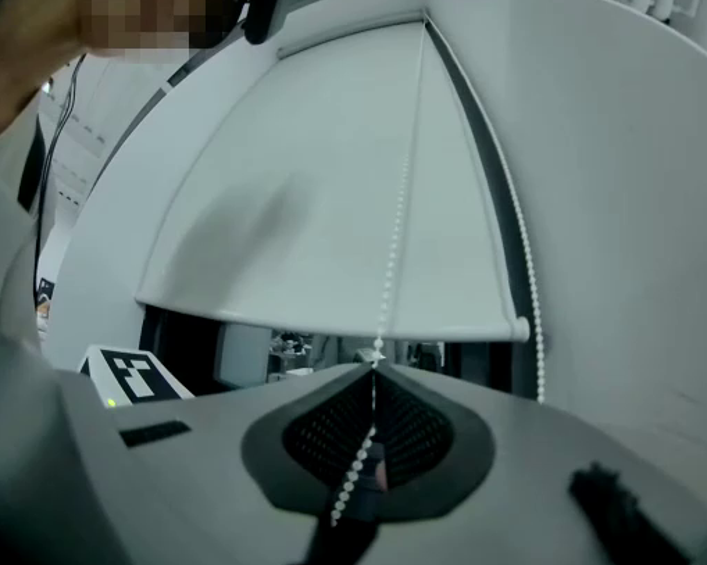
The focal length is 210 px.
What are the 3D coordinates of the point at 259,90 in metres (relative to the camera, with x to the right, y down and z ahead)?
(-0.369, -0.683, 0.558)

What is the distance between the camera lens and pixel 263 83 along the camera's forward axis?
583 mm

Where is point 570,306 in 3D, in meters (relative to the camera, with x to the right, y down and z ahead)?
(0.178, 0.026, 0.123)

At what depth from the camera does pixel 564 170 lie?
10.8 cm

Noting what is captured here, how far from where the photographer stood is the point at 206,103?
479 millimetres

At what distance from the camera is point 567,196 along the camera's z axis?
0.11m

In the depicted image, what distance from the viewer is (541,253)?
0.540 feet

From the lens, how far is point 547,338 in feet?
0.51

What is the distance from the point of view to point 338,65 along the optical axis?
44.7 cm

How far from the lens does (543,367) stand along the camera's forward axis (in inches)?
6.20

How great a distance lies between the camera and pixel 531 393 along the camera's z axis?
157 mm
